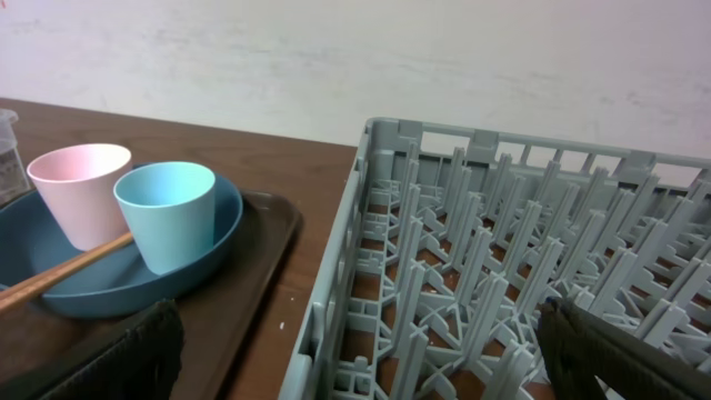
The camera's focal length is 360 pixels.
Please say which is farther from the gripper's fingertips: the pink cup at column 90, row 221 or the brown tray at column 218, row 307.

The pink cup.

To move the brown tray at column 218, row 307 onto the spot where the chopstick at column 30, row 288 is, which way and how far in camera left/right, up/down and forward/back? A rough figure will do.

Left by 0.09 m; up by 0.03 m; back by 0.07 m.

